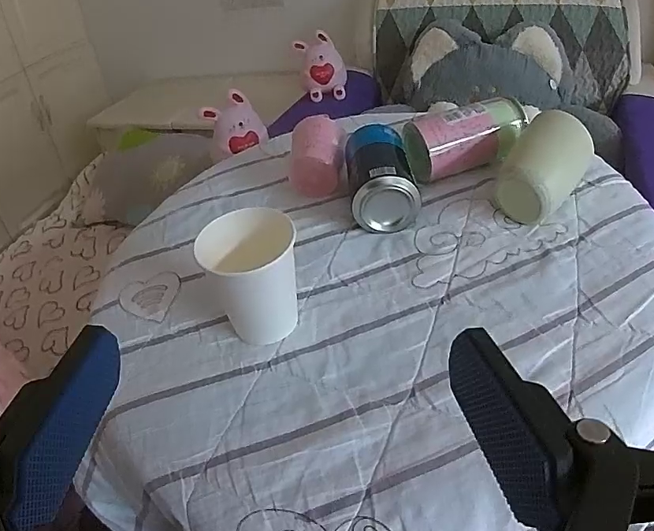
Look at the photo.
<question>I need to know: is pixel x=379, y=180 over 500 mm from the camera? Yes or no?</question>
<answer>No.</answer>
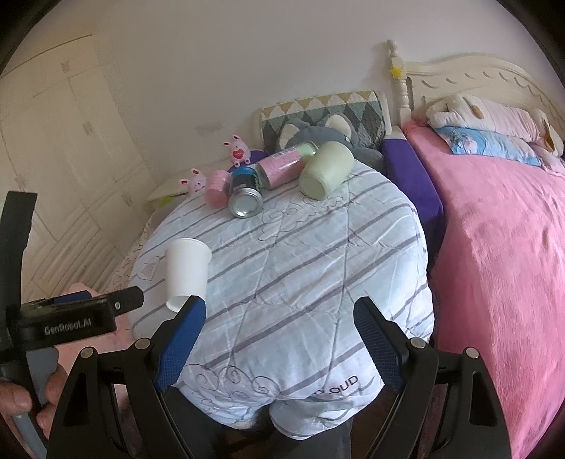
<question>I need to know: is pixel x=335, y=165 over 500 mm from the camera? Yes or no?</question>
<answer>No.</answer>
